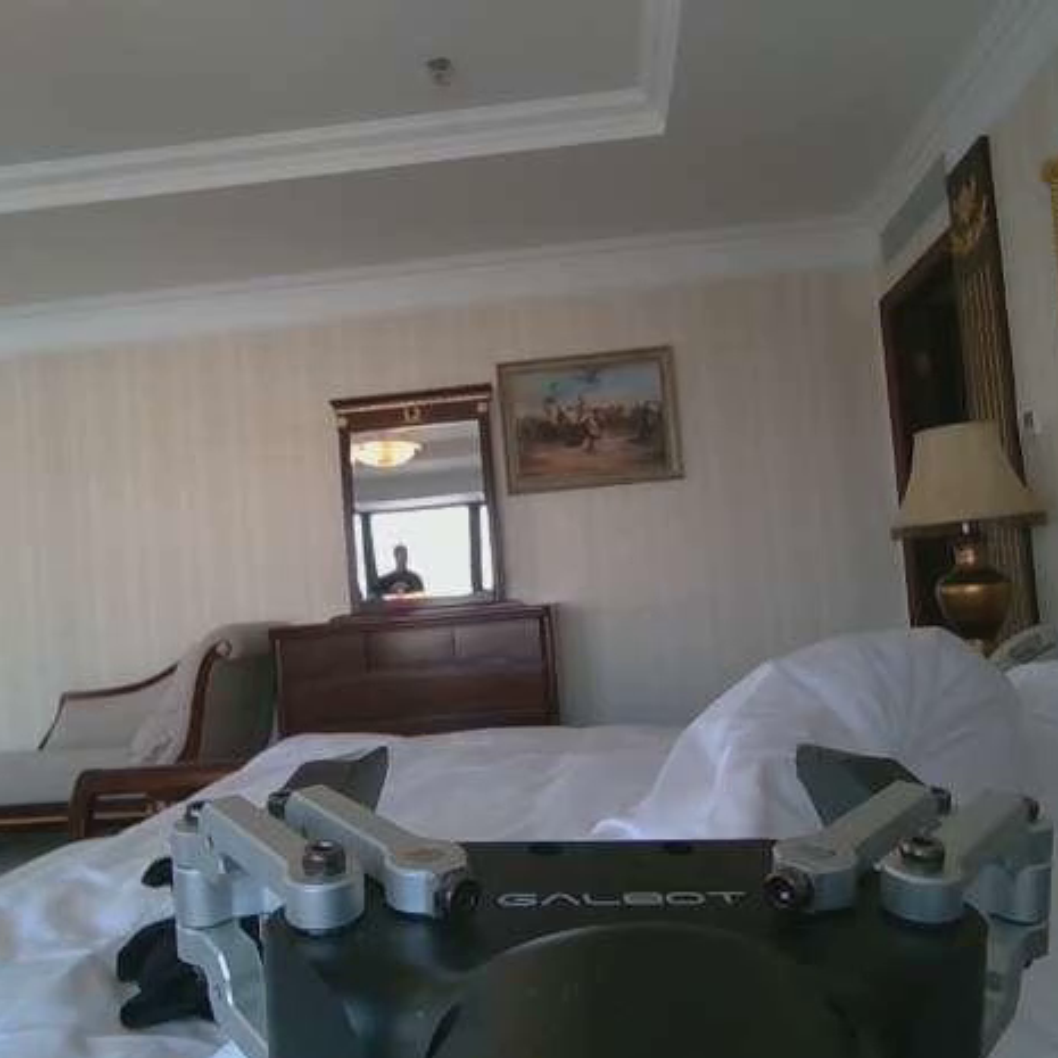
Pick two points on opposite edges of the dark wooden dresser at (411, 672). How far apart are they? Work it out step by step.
Actual size ~ 112.7 cm
Edges: (277, 683), (554, 661)
Size in the image = sqrt((554 - 277)**2 + (683 - 661)**2) = 278 px
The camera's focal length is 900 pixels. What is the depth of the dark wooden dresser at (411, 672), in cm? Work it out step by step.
Depth = focal length * actual size / size in the image = 900 * 112.7 / 278 = 364.9 cm
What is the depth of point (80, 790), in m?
2.142
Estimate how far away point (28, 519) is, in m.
4.198
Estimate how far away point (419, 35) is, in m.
2.640
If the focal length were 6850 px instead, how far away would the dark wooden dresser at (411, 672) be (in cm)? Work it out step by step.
Depth = focal length * actual size / size in the image = 6850 * 112.7 / 278 = 2777.0 cm
